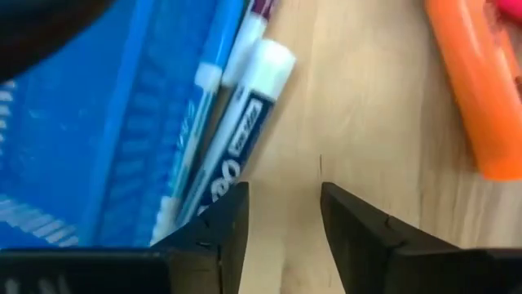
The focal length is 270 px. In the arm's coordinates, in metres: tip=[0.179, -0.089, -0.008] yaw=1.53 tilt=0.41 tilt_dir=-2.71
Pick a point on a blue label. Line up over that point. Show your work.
Blue label: pixel (241, 143)
Where the gripper would land: (288, 193)
Gap right in the picture ≈ -0.018 m
Gap up in the picture ≈ 0.021 m
Picture right, in the arm's axes = (cos(yaw), sin(yaw)) = (cos(1.53), sin(1.53)) = (0.041, 0.999)
Picture up, in the arm's axes = (-sin(yaw), cos(yaw)) = (-0.999, 0.041)
Move = gap right × picture right + gap up × picture up = -0.018 × (0.041, 0.999) + 0.021 × (-0.999, 0.041) = (-0.022, -0.017) m
New position = tip + move = (0.179, -0.089) + (-0.022, -0.017) = (0.157, -0.106) m
Distance to move = √((-0.022)² + (-0.017)²) = 0.028 m
Lined up already (within 0.02 m)? 0.028 ≥ 0.02, so no
